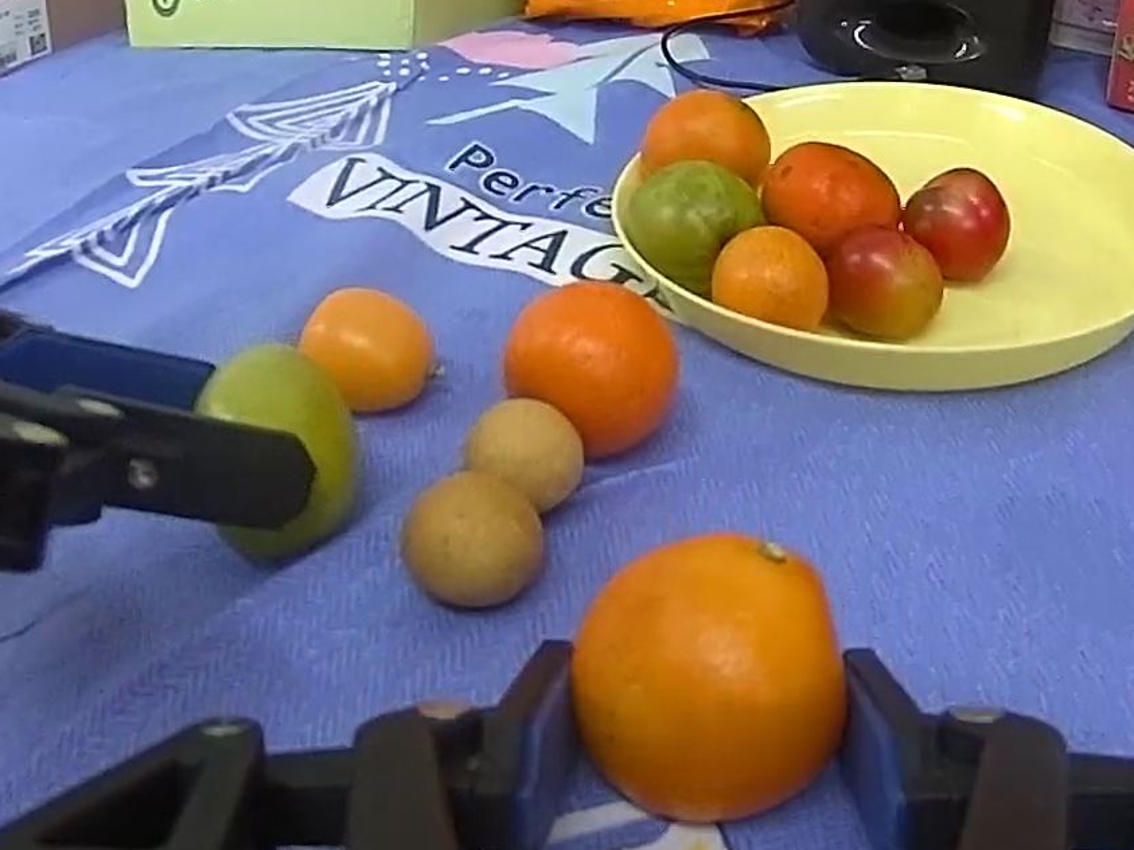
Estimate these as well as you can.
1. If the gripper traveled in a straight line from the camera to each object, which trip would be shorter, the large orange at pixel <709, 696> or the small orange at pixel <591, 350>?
the large orange
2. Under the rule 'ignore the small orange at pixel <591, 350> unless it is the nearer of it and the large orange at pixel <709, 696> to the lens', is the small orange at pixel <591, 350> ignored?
yes
